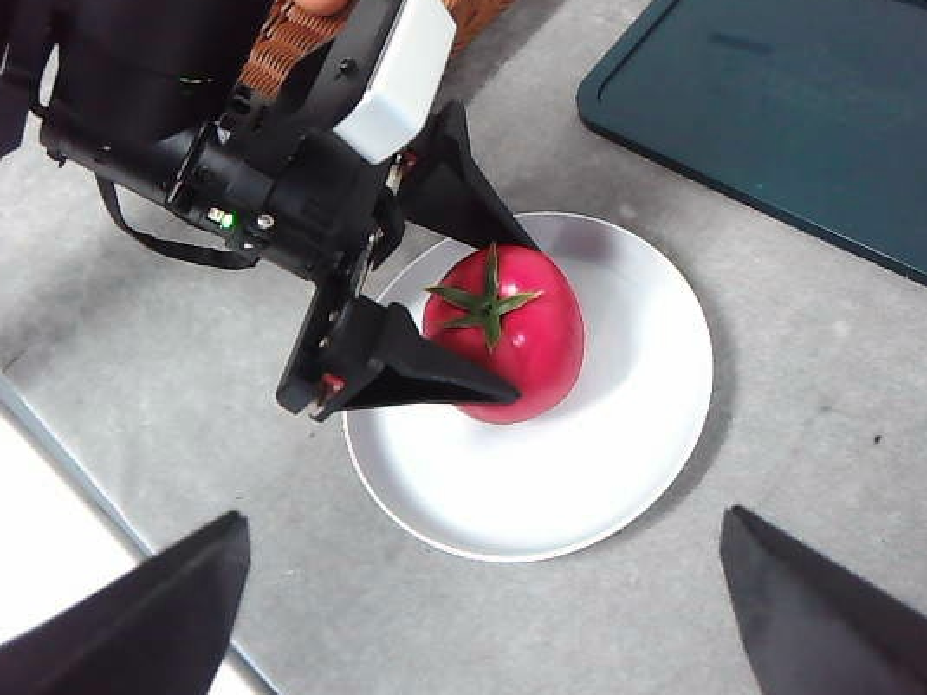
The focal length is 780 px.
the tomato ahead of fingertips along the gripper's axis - 20 centimeters
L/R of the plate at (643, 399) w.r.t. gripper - right
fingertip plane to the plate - 23 centimeters
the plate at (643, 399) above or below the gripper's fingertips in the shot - above
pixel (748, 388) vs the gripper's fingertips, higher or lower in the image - higher
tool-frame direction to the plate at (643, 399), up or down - down
